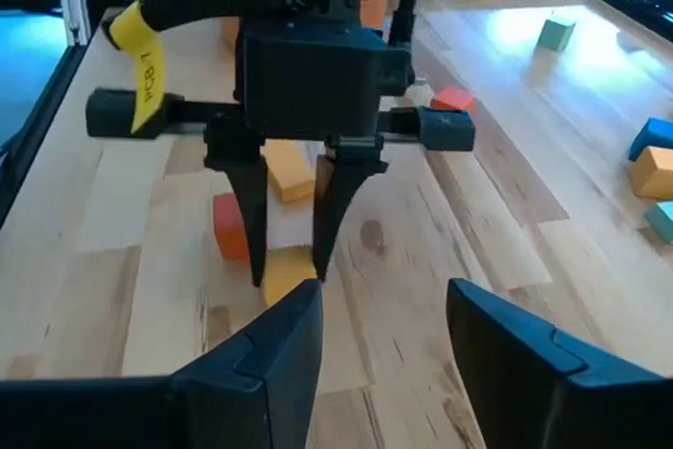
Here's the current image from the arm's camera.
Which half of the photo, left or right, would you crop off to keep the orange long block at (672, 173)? Left.
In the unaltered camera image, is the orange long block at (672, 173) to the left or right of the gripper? Right.
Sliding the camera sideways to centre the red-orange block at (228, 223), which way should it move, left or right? Left.
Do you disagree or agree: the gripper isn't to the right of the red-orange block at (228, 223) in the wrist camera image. Disagree.
